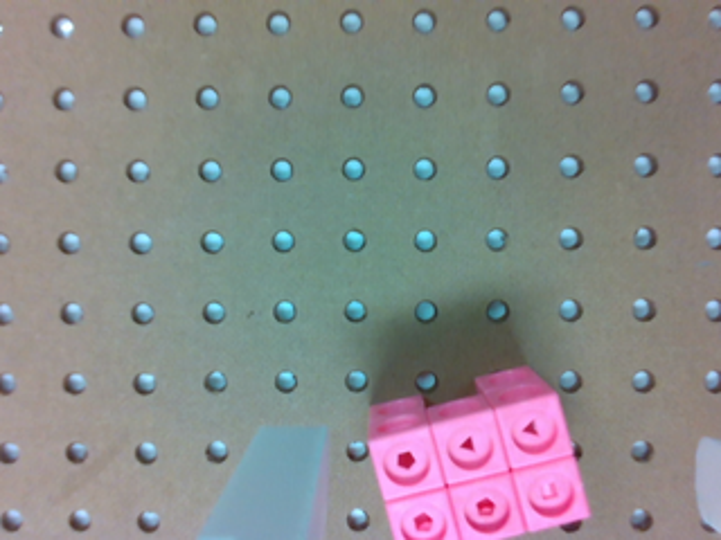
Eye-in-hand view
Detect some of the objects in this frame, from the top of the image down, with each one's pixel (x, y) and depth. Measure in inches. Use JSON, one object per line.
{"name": "pink block", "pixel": [532, 424], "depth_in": 8.3}
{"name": "pink block", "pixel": [467, 437], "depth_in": 8.2}
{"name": "pink block", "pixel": [402, 451], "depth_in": 8.2}
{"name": "pink block", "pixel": [550, 493], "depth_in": 8.3}
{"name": "pink block", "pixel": [487, 507], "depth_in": 8.5}
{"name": "pink block", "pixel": [426, 516], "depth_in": 8.3}

